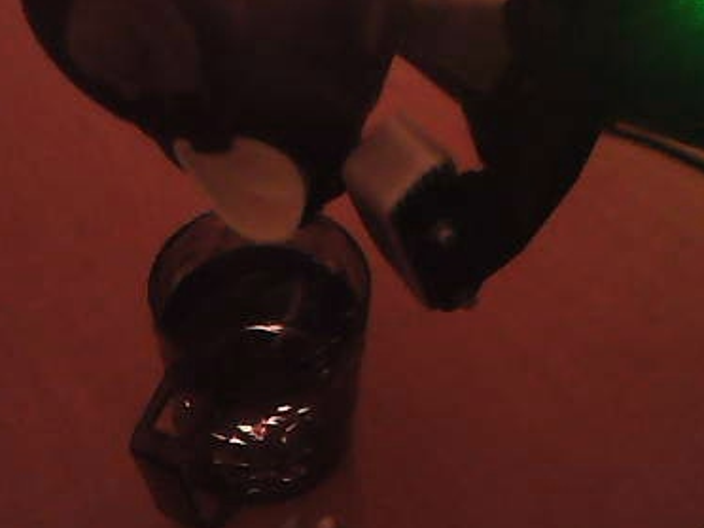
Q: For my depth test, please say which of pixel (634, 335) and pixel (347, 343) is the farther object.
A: Probably pixel (634, 335).
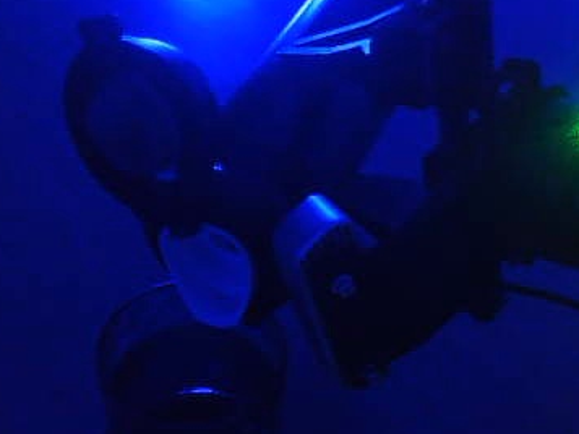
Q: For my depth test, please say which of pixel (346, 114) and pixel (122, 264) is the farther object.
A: Probably pixel (122, 264).
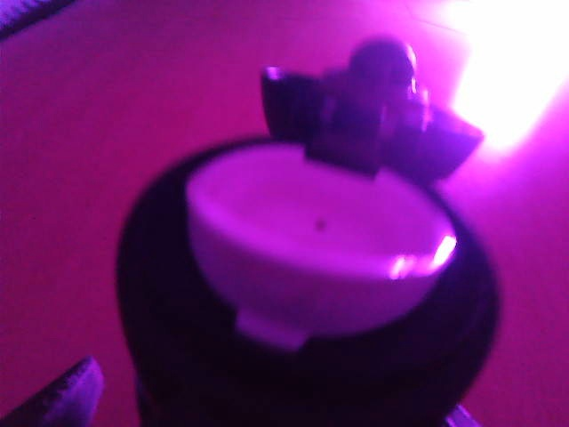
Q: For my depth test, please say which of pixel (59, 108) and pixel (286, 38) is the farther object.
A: Probably pixel (286, 38).
